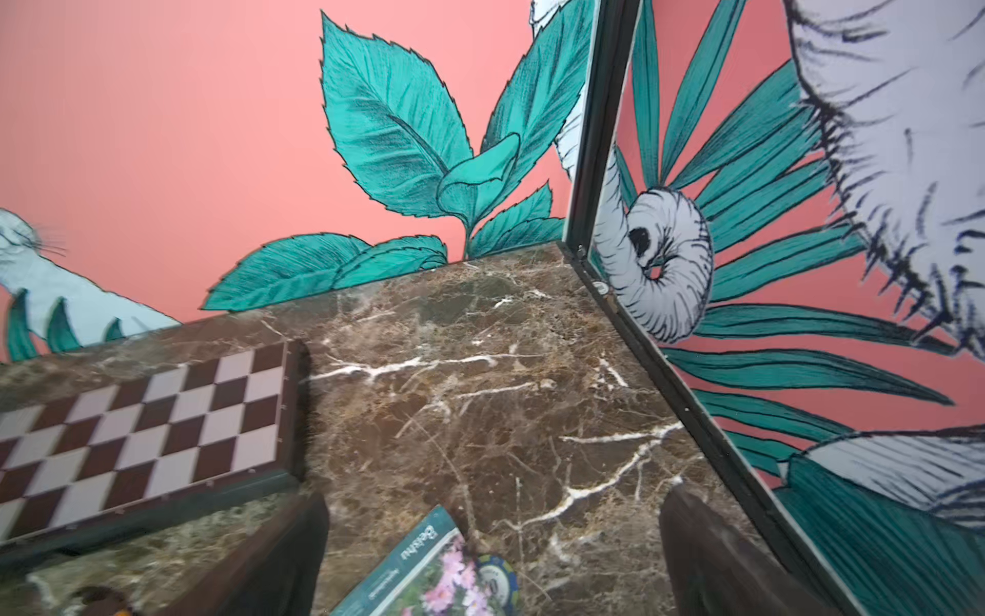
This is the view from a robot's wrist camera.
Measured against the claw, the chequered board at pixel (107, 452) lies left.
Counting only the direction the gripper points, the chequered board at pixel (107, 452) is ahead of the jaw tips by 153 millimetres.
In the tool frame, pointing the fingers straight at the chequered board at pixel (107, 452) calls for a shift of 331 millimetres to the left and 143 millimetres down.
